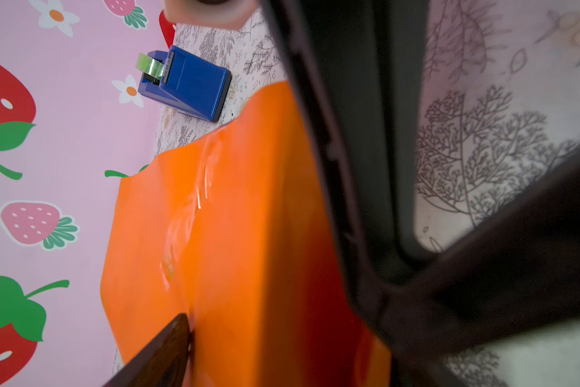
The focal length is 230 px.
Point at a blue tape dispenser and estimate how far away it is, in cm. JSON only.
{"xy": [192, 83], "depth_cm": 25.5}
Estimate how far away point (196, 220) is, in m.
0.100
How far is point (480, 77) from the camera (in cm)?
10.4
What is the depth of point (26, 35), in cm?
39.0
